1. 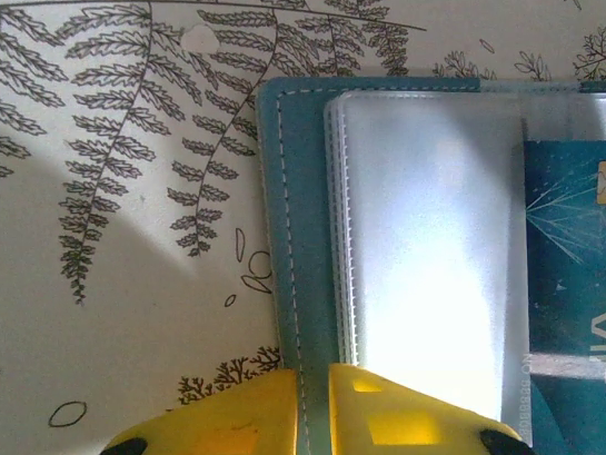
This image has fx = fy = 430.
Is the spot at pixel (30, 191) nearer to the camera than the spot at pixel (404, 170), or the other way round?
the spot at pixel (30, 191)
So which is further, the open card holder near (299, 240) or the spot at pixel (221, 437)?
the open card holder near (299, 240)
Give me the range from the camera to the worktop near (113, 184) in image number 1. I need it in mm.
80 mm
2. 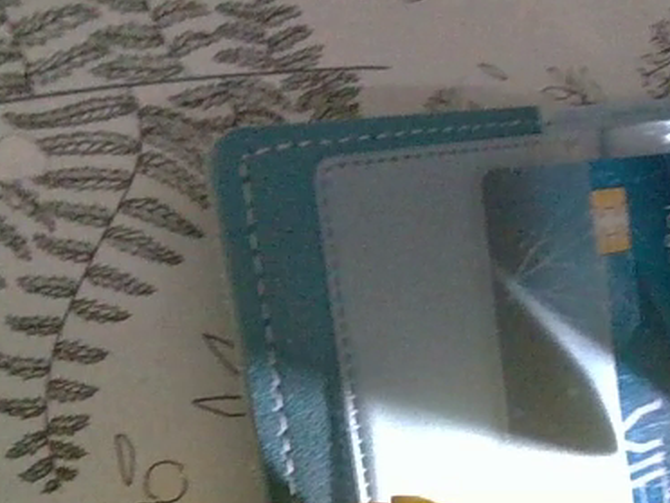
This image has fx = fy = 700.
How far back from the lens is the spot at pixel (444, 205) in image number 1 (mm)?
100 mm
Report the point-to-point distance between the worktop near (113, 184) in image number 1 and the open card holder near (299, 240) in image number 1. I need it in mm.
38 mm
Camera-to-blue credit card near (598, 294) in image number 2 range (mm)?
118 mm
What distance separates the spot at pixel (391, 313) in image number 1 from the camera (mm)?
98 mm
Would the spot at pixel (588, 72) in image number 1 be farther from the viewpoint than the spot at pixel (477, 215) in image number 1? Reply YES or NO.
YES
